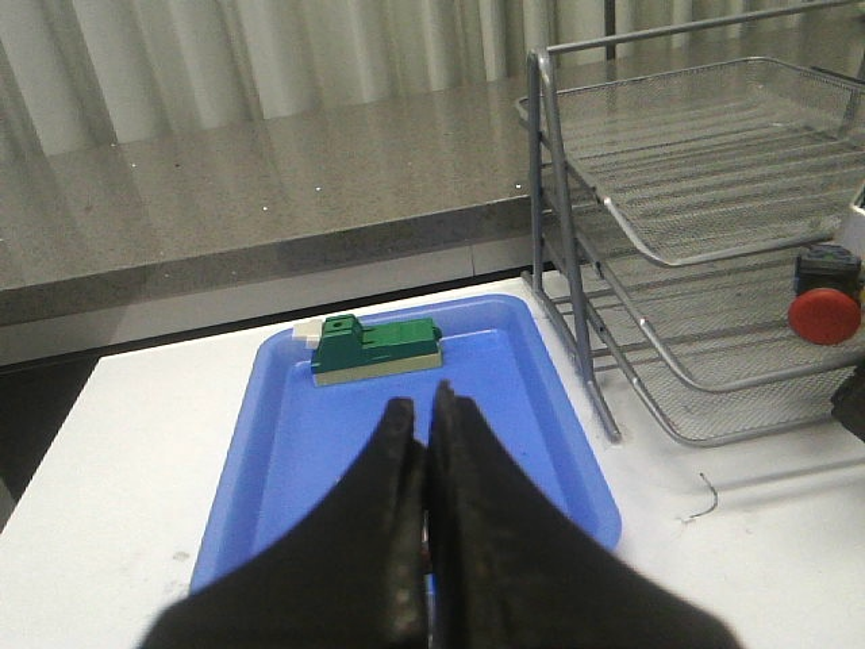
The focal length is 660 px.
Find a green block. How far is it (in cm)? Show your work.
Position in the image: (353, 352)
Edges: (313, 353), (440, 332)
Apparent size = √((440 − 313)² + (353 − 332)²) = 129 px
True size ≈ 11.7 cm
Distance from the camera = focal length × true size ÷ apparent size = 660 × 11.7 ÷ 129 = 59.9 cm
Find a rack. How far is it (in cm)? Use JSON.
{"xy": [685, 183], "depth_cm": 51.1}
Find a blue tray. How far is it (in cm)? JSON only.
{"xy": [302, 431], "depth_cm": 55.5}
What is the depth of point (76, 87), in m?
1.20
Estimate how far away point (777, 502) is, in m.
0.42
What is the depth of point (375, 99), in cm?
124.1
